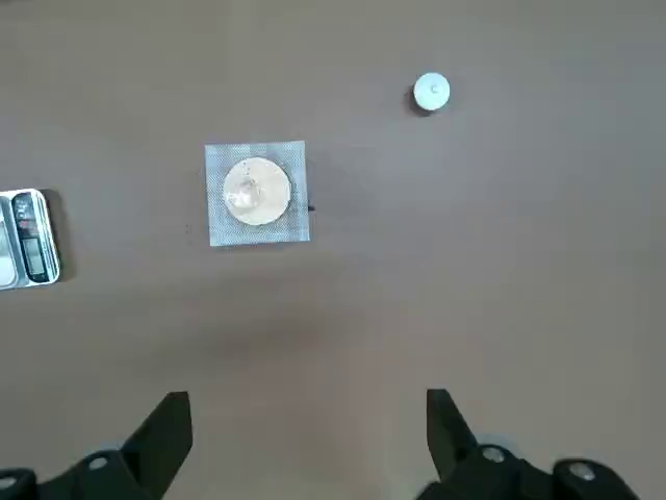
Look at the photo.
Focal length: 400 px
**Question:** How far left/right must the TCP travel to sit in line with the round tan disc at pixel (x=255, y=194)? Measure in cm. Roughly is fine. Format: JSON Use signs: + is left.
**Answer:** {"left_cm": 9}

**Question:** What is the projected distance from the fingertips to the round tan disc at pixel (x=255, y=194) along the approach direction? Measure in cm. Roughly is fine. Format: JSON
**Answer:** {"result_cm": 35}

